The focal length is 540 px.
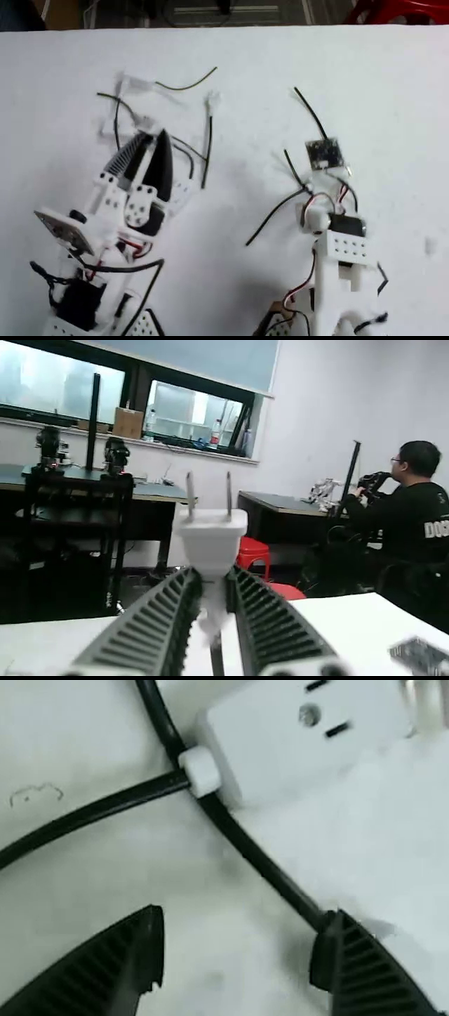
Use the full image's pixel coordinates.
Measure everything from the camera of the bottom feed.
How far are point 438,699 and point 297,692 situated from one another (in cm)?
5.3

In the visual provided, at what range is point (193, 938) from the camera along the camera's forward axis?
15.4 cm

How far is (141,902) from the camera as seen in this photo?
151mm

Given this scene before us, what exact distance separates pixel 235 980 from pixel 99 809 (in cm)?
6.4

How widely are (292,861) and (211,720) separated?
50 millimetres

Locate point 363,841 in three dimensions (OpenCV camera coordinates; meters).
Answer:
(0.040, -0.002, 0.163)

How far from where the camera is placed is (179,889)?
0.152 metres

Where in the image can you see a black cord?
[144,680]

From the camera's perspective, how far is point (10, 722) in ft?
0.466

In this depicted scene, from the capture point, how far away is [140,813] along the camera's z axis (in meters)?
0.150

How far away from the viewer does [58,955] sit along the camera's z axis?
0.482 feet

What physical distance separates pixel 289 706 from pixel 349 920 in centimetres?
5.4

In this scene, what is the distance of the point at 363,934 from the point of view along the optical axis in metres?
0.119

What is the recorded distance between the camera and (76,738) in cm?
14.5

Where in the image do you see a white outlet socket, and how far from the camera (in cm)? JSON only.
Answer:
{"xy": [304, 723], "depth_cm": 13.8}

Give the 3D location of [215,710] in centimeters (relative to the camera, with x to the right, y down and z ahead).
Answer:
(-0.2, -3.4, 13.3)
